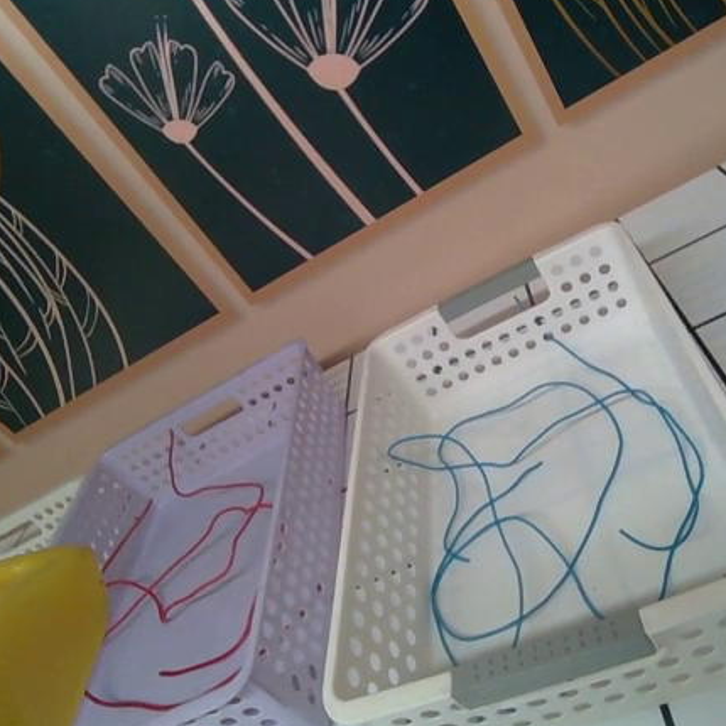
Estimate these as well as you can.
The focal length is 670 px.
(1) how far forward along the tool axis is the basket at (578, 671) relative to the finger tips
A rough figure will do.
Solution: around 10cm
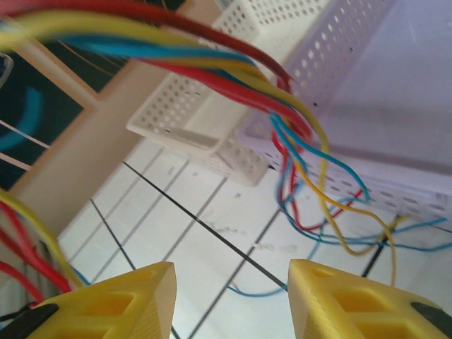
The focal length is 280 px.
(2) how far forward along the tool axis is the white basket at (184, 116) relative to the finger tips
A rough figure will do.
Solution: around 43cm
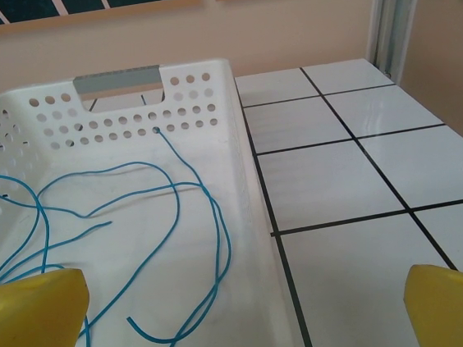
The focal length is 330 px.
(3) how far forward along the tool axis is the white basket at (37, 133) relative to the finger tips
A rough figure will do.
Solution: around 22cm
